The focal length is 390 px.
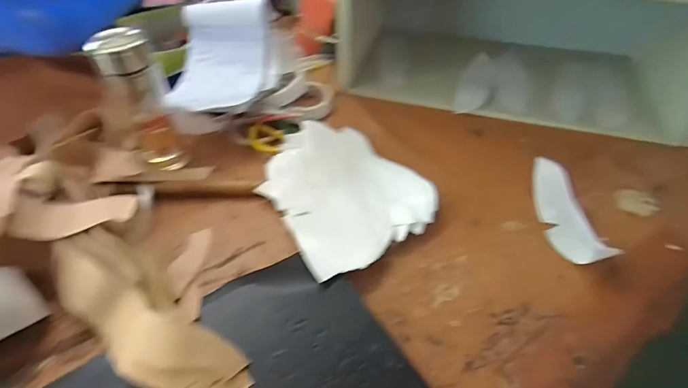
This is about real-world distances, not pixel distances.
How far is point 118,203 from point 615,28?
90.7 centimetres

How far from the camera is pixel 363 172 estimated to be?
1.828ft

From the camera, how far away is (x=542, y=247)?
1.631 feet

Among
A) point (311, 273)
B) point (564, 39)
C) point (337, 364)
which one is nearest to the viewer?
point (337, 364)

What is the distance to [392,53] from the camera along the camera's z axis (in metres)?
0.83

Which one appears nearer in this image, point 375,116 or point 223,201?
point 223,201

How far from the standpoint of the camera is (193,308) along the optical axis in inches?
16.36

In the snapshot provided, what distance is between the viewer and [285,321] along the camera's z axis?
1.363ft

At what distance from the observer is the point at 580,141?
0.61 m

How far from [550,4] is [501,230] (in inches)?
24.52

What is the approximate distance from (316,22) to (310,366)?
73.5 centimetres

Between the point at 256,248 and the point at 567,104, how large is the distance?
58.3cm

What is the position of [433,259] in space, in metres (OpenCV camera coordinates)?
(0.112, 0.082, 0.487)

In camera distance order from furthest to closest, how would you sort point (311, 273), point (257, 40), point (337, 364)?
point (257, 40)
point (311, 273)
point (337, 364)

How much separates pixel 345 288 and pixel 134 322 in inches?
8.44

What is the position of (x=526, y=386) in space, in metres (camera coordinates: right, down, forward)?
(0.181, 0.191, 0.385)

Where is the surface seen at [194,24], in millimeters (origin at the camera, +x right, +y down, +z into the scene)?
(-252, -286, 655)

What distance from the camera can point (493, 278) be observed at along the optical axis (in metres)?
0.47

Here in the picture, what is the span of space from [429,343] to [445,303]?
0.05 meters

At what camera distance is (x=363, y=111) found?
27.30 inches

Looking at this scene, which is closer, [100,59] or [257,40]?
[100,59]

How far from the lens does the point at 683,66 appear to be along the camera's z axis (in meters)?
0.64
